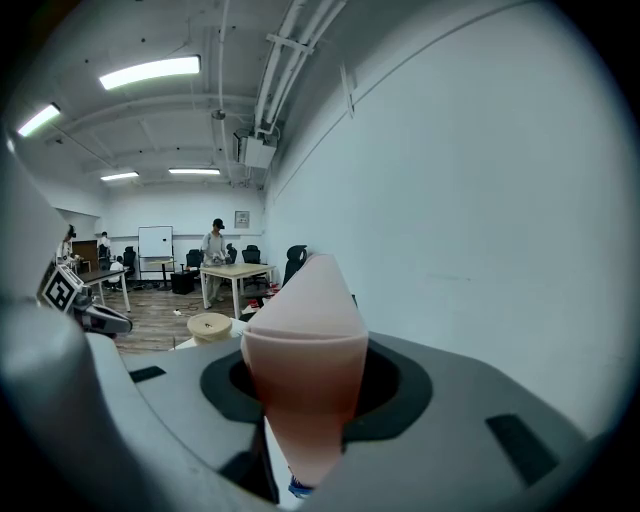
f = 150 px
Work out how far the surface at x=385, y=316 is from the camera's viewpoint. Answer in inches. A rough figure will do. 27
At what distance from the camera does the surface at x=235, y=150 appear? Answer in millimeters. 2313
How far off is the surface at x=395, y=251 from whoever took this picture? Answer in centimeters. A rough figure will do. 64
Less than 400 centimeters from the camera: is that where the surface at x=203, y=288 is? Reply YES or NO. YES.
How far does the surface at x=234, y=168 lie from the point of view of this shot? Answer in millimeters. 3467
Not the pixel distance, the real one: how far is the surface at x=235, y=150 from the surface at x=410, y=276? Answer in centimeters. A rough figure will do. 332
